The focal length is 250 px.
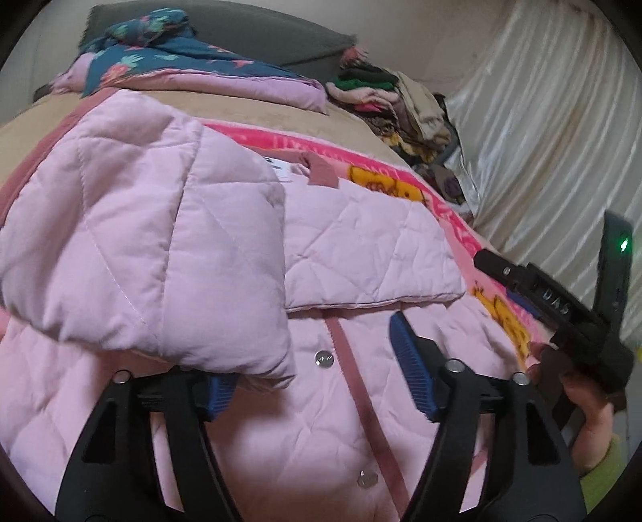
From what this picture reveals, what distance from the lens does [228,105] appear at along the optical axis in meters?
0.727

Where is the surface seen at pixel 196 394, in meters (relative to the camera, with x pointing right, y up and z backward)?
(-0.041, -0.046, -0.065)

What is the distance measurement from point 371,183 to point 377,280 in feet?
1.198

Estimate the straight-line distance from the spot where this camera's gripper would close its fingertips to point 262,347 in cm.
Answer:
5.0

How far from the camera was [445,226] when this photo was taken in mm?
531

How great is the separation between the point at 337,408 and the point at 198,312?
0.118 meters

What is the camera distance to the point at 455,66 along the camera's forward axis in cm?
150.2

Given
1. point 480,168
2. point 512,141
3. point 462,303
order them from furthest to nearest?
point 480,168 > point 512,141 > point 462,303

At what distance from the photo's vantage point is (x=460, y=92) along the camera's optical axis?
144.1cm

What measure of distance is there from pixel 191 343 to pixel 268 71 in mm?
1299

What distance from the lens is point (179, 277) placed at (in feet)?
0.260

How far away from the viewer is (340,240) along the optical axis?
24.1 centimetres

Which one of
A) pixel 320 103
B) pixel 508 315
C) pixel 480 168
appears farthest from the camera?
pixel 480 168

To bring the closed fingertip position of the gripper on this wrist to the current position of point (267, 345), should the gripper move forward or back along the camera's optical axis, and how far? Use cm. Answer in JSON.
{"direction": "back", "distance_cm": 4.4}

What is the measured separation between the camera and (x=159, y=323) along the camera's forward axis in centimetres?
6.8

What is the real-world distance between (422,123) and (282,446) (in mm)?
1812

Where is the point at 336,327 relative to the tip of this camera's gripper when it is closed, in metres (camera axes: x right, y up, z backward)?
(0.013, -0.023, -0.064)

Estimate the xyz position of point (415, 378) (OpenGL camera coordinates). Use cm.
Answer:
(3.6, -4.6, -7.9)

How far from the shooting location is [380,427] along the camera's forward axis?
13.9 cm

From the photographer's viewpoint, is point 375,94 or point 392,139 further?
point 392,139

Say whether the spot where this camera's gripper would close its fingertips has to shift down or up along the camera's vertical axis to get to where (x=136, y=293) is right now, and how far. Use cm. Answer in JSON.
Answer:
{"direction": "up", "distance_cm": 2.2}

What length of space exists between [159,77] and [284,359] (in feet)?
3.769

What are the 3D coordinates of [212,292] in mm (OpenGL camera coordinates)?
(-40, -13, -84)

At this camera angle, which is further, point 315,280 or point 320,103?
point 320,103

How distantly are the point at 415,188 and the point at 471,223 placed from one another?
118.7 cm

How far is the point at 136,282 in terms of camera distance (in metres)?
0.069

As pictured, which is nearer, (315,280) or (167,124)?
(167,124)
